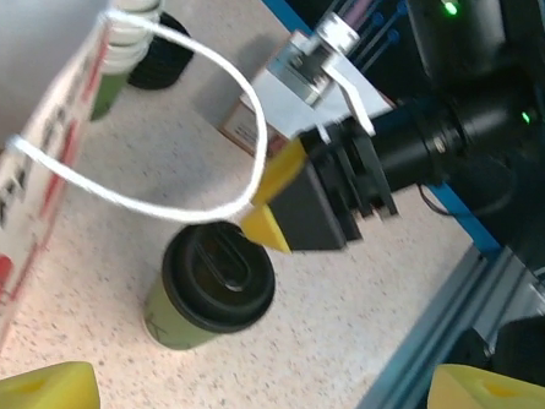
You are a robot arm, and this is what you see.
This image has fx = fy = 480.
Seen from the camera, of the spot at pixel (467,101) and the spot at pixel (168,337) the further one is the spot at pixel (168,337).
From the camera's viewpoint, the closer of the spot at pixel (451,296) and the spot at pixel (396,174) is the spot at pixel (396,174).
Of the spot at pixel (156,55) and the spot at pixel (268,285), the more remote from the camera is the spot at pixel (156,55).
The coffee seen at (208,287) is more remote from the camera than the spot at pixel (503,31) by 5.4 cm.
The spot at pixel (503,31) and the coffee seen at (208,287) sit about 24.0 cm from each other.
